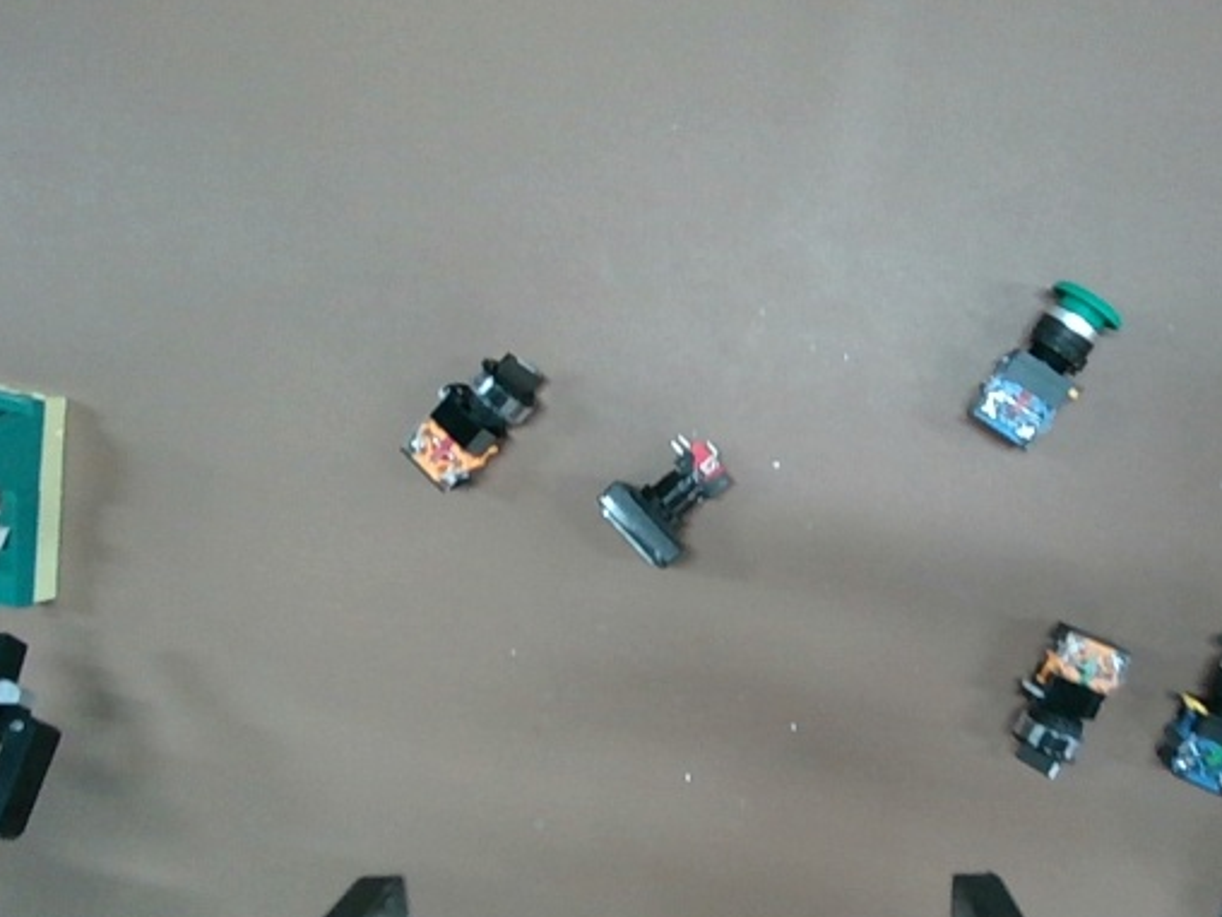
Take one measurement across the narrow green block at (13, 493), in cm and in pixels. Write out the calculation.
Real size ≈ 12.0 cm
Endpoints: (13, 391), (13, 605)
Apparent size = 605 − 391 = 214 px
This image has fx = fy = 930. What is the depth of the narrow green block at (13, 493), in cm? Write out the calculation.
Depth = focal length × real size / apparent size = 930 × 12.0 / 214 = 52.1 cm
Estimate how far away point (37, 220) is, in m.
0.510
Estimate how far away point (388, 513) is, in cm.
52.1
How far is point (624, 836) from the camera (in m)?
0.541
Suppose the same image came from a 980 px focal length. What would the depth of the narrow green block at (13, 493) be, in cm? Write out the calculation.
Depth = focal length × real size / apparent size = 980 × 12.0 / 214 = 55.0 cm
